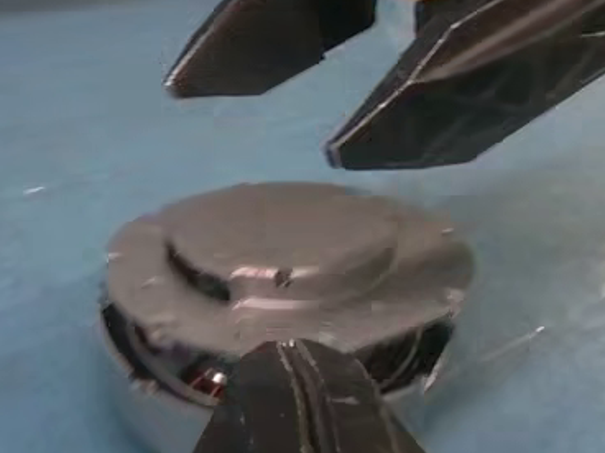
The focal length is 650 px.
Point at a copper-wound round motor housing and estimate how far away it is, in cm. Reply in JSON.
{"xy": [219, 274], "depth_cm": 14.3}
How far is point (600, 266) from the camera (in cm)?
24.3
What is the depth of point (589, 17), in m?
0.120
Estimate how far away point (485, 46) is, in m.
0.115
